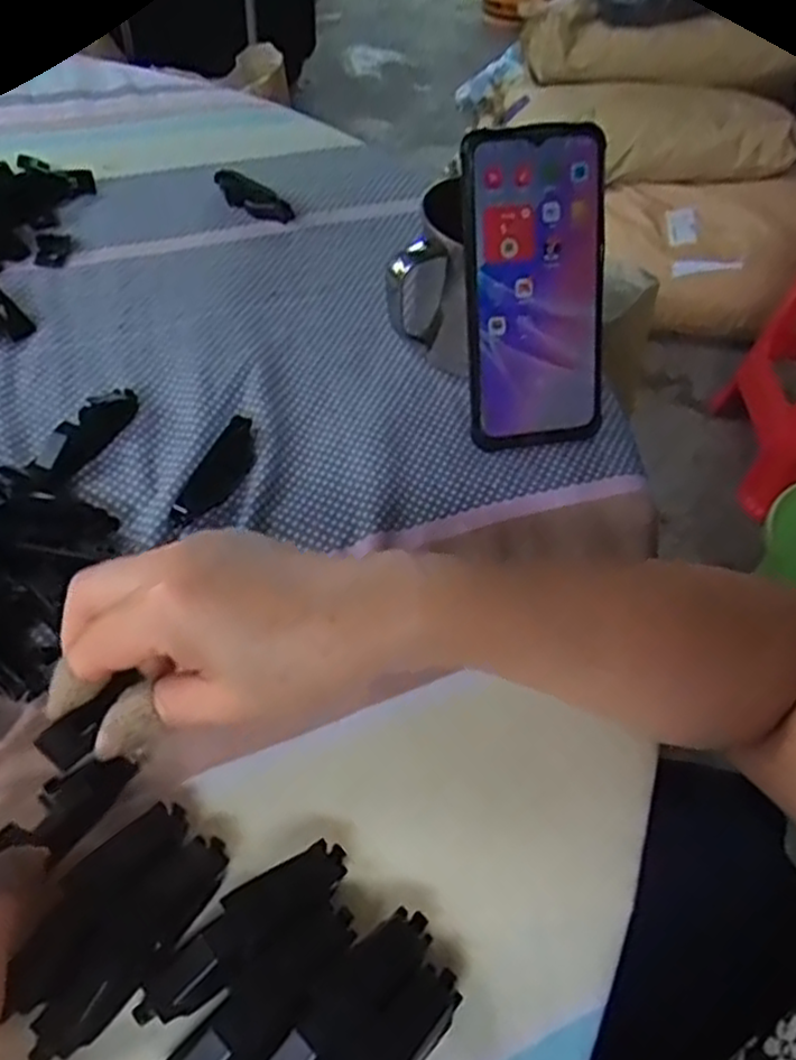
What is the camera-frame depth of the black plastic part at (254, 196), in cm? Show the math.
Edges: (213, 177), (294, 219)
True size across the line of sight ~ 6.8 cm
Size in pixels = sqrt((294 - 213)**2 + (219 - 177)**2) = 91 px
Focal length ~ 820 px
Depth = focal length * true size / size in pixels = 820 * 6.8 / 91 = 61.3 cm
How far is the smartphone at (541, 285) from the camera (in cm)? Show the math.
Edges: (535, 123), (535, 445)
True size across the line of sight ~ 17.2 cm
Size in pixels = 445 - 123 = 322 px
Depth = focal length * true size / size in pixels = 820 * 17.2 / 322 = 43.8 cm
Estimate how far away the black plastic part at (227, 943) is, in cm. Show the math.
Edges: (135, 1019), (337, 846)
True size across the line of sight ~ 9.0 cm
Size in pixels = sqrt((337 - 135)**2 + (1019 - 846)**2) = 266 px
Depth = focal length * true size / size in pixels = 820 * 9.0 / 266 = 27.7 cm
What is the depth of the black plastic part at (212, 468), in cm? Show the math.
Edges: (252, 421), (172, 527)
True size across the line of sight ~ 6.8 cm
Size in pixels = sqrt((252 - 172)**2 + (527 - 421)**2) = 133 px
Depth = focal length * true size / size in pixels = 820 * 6.8 / 133 = 41.9 cm
